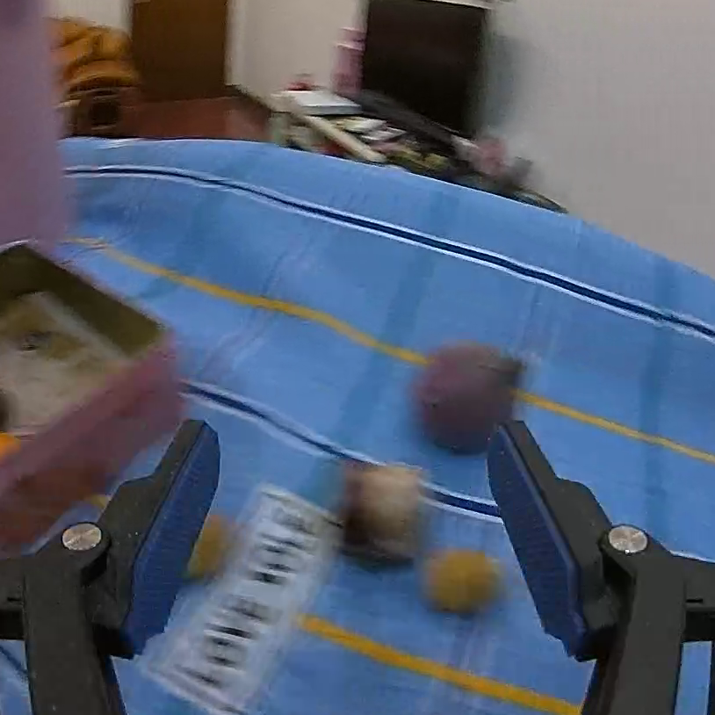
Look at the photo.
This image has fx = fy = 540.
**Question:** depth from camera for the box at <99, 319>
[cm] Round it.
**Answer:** around 27cm

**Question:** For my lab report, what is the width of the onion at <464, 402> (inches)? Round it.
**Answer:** around 2in

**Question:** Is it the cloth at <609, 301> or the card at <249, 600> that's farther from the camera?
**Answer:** the cloth

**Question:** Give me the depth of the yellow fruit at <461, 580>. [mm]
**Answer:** around 167mm

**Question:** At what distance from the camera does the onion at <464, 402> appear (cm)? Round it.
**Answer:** around 23cm

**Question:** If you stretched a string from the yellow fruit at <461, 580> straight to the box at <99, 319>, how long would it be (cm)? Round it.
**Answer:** around 22cm

